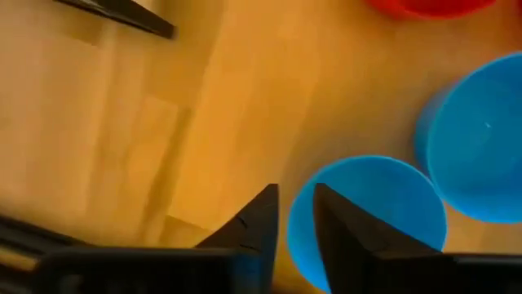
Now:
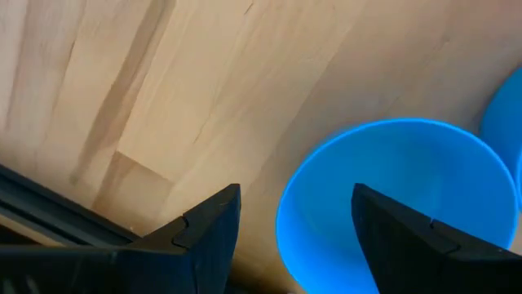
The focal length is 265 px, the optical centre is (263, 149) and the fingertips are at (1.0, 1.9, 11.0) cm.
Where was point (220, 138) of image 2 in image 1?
[238, 190]
